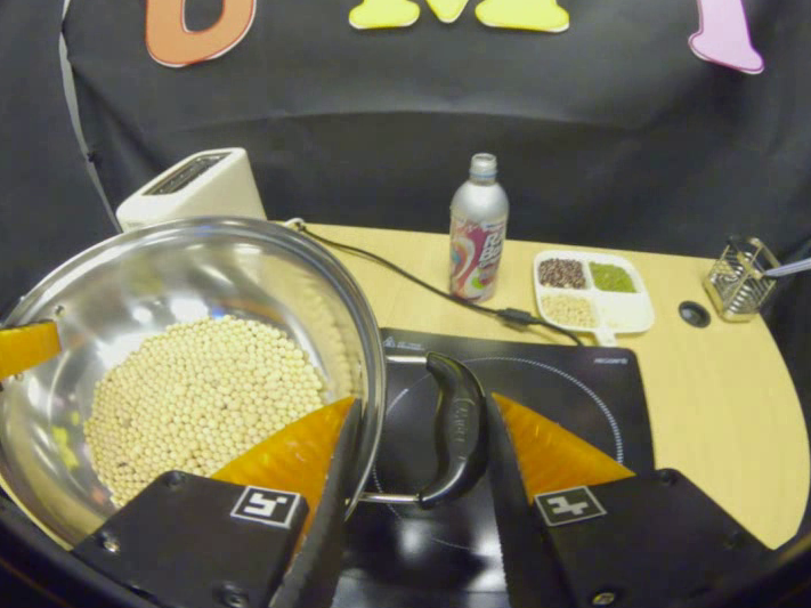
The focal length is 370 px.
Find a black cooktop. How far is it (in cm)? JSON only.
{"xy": [532, 372], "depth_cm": 31.8}
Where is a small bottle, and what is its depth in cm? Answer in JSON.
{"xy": [481, 203], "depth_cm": 38.9}
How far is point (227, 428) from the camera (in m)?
0.185
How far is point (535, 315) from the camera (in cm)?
44.7
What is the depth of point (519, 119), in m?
0.572
